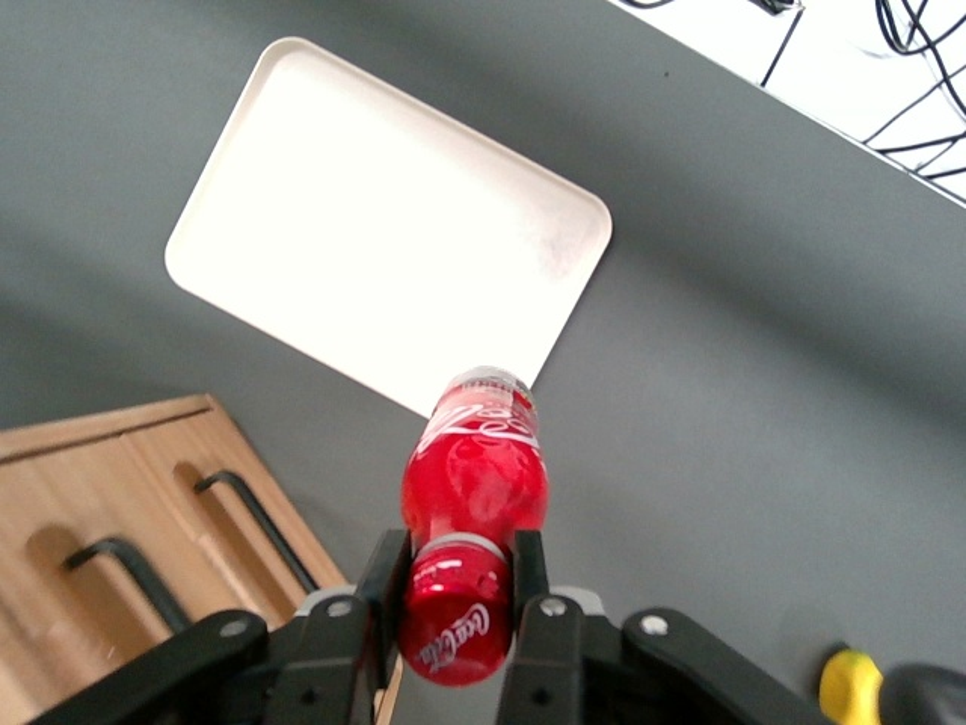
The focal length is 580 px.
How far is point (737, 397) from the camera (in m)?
0.585
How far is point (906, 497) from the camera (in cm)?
59.3
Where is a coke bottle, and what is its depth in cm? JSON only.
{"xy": [474, 479], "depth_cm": 16.8}
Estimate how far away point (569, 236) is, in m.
0.573
